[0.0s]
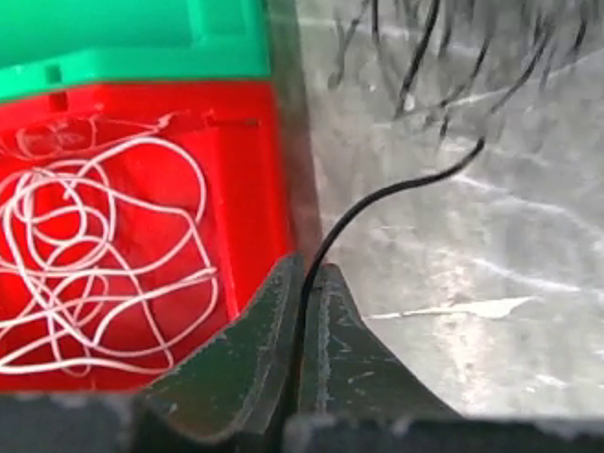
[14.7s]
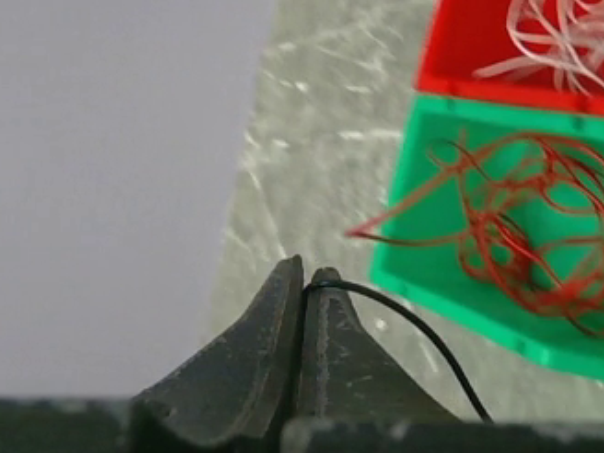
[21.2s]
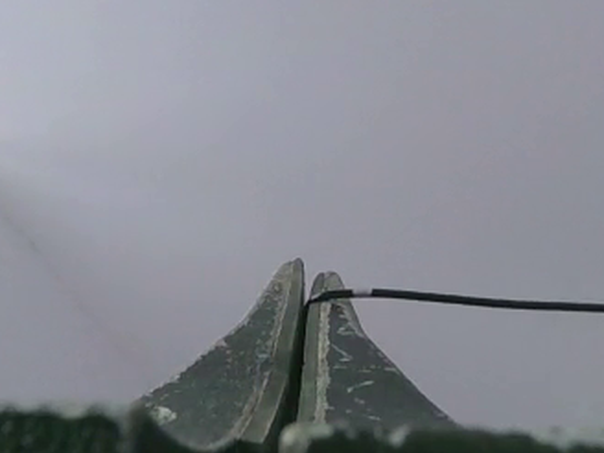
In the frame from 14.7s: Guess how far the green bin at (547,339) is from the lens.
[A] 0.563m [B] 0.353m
[B] 0.353m

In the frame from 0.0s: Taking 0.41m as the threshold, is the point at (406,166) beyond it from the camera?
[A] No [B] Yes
[A] No

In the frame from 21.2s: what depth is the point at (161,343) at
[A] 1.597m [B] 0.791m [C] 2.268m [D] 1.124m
[B] 0.791m

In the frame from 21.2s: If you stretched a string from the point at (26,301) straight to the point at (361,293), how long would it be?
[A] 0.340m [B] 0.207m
[A] 0.340m

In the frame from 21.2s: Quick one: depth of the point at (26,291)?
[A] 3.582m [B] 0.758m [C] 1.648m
[B] 0.758m

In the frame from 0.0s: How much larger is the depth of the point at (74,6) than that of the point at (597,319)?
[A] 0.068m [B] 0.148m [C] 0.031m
[A] 0.068m

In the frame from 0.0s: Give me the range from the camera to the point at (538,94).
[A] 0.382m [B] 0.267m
[B] 0.267m

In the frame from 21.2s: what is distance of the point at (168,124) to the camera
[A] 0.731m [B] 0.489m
[A] 0.731m

